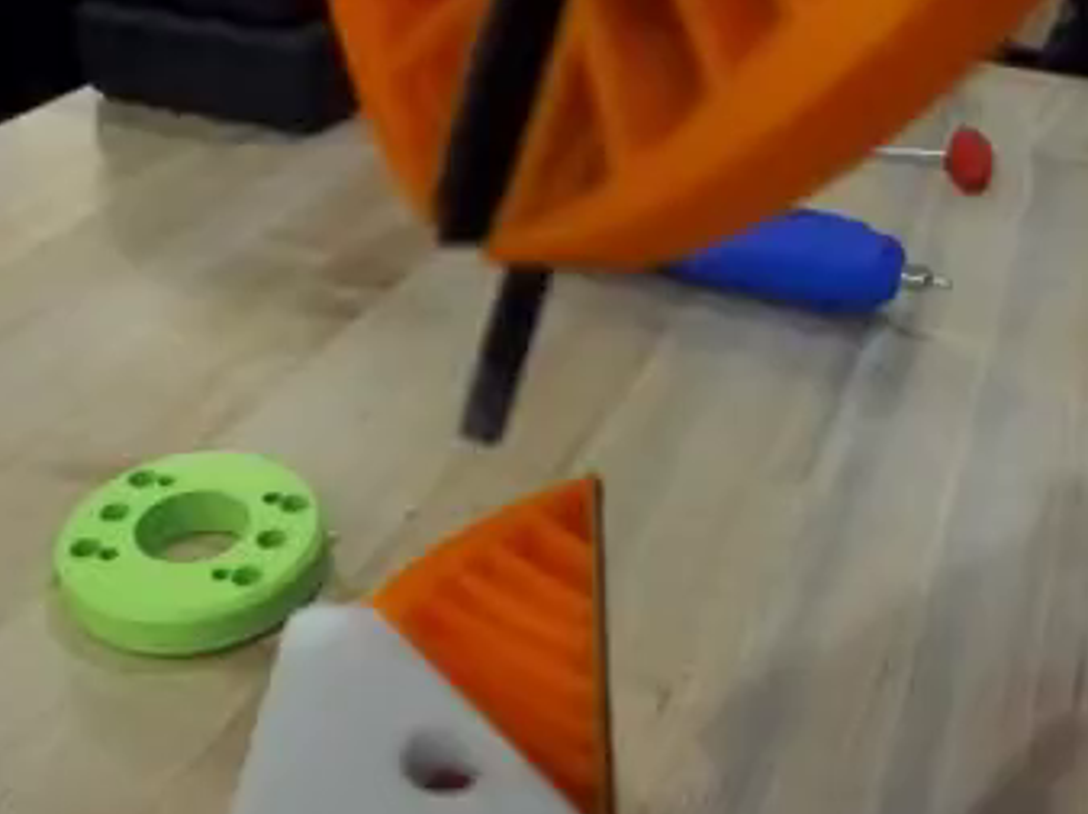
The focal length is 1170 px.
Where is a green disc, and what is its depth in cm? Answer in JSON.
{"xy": [194, 542], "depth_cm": 42.3}
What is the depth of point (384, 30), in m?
0.102
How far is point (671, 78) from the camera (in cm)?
9.1
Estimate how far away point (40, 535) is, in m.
0.426
